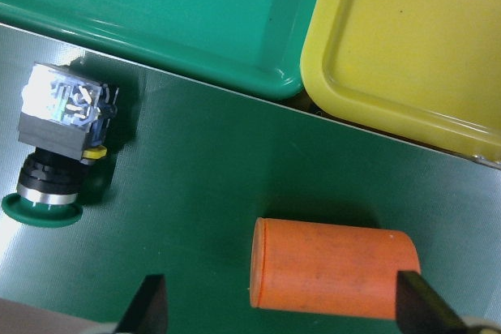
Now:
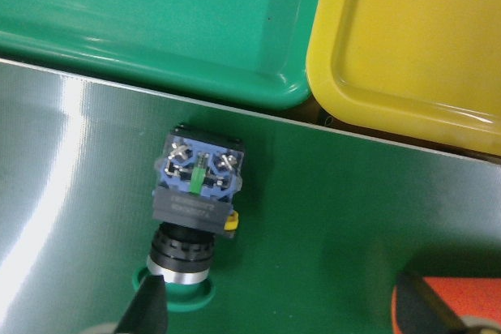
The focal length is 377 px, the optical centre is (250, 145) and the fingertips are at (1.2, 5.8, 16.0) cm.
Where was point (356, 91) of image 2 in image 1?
[344, 89]
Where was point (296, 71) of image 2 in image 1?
[291, 67]
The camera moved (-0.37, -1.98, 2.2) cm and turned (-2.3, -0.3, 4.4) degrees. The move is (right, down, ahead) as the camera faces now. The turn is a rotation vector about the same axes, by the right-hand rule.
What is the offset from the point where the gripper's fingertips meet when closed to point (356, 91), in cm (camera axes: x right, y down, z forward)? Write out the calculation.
Same point in image 1: (344, 89)
Lens distortion: small
With the camera's turn undone = (344, 89) rotated by (2.3, 0.3, -4.4) degrees = (342, 66)
Shift in y = 66 - 91 = -25 px
Pixels from centre = 66 - 145 = -79 px
Depth = (focal length * move down - pixels from centre * move ahead) / shift = (377 * (-1.98) - (-79) * 2.2) / (-25) = (-746.46 - (-173.8)) / (-25) = -572.66 / (-25) = 22.9 cm
Right of the camera = (x - centre x) * depth / focal length = (356 - 250) * 22.9 / 377 = 6.4 cm
Down from the camera = (y - centre y) * depth / focal length = (91 - 145) * 22.9 / 377 = -3.3 cm
From the fingertips = (right, down, depth) - fingertips = (6.4, -3.3, 22.9) - (1.2, 5.8, 16.0) = (5.2, -9.1, 6.9) cm
Would the fingertips close on that exact spot? no
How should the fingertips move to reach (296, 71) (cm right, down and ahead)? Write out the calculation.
Same point in image 1: (291, 67)
Lens distortion: small
With the camera's turn undone = (291, 67) rotated by (2.3, 0.3, -4.4) degrees = (287, 48)
Shift in y = 48 - 71 = -23 px
Pixels from centre = 48 - 145 = -97 px
Depth = (focal length * move down - pixels from centre * move ahead) / shift = (377 * (-1.98) - (-97) * 2.2) / (-23) = (-746.46 - (-213.4)) / (-23) = -533.06 / (-23) = 23.2 cm
Right of the camera = (x - centre x) * depth / focal length = (296 - 250) * 23.2 / 377 = 2.8 cm
Down from the camera = (y - centre y) * depth / focal length = (71 - 145) * 23.2 / 377 = -4.6 cm
From the fingertips = (right, down, depth) - fingertips = (2.8, -4.6, 23.2) - (1.2, 5.8, 16.0) = (1.6, -10.4, 7.2) cm
Would the fingertips close on that exact spot? no
